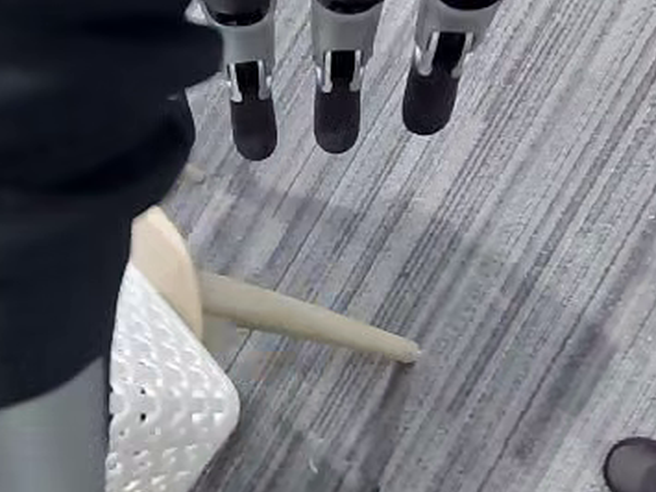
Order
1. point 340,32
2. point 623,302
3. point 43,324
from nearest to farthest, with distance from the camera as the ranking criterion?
point 43,324 → point 340,32 → point 623,302

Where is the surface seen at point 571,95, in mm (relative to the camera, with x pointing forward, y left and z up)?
(628, -240, 152)

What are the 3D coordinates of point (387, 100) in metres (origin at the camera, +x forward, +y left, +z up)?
(0.669, -0.064, 0.163)

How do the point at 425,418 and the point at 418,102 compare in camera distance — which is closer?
the point at 418,102

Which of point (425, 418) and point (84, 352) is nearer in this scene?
point (84, 352)

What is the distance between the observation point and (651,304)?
22.75 inches

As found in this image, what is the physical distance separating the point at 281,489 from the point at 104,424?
561 mm

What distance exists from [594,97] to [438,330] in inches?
10.90

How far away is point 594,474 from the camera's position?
0.560 metres

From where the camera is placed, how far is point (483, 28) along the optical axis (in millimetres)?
146

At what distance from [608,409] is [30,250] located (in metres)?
0.601

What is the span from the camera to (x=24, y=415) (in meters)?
0.062

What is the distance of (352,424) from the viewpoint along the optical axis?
59.4cm

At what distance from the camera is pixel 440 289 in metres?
0.608

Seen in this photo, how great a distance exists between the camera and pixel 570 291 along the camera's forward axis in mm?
590

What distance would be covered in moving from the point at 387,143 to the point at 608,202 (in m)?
0.217

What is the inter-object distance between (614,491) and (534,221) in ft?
0.802

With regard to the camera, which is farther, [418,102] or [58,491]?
[418,102]

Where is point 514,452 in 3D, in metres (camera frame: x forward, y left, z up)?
(0.571, -0.166, -0.187)

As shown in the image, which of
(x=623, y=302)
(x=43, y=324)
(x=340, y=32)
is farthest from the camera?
(x=623, y=302)

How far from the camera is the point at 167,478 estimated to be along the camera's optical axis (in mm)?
238

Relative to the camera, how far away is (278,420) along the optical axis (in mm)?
606

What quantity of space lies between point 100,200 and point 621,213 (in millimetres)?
618
